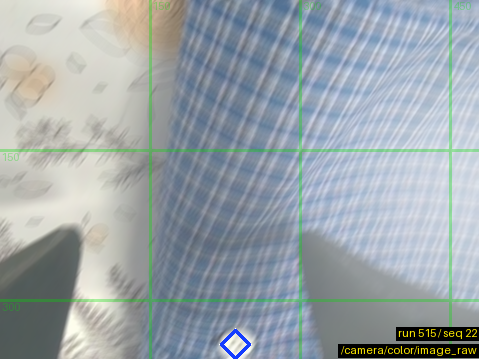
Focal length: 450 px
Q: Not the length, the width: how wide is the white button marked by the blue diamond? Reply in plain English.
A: About 13 mm, judging by the image.
